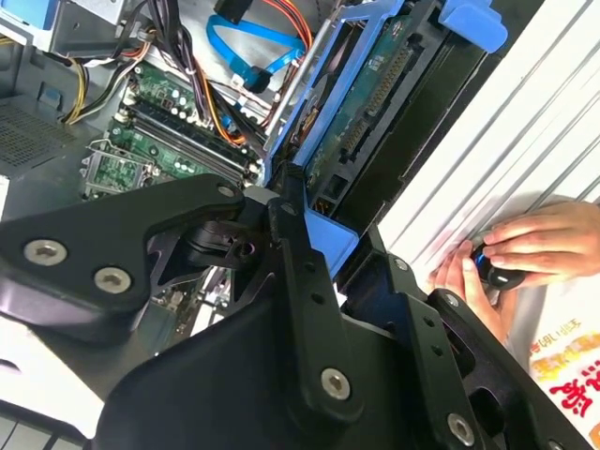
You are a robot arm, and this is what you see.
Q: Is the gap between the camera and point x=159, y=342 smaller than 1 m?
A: yes
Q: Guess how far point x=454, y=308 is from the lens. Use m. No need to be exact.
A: 0.11 m
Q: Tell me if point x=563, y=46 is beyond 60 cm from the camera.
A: no
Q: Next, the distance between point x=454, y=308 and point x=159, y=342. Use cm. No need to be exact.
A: 38 cm
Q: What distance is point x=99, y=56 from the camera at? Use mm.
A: 294 mm
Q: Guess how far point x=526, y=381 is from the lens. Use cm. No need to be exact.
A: 9 cm
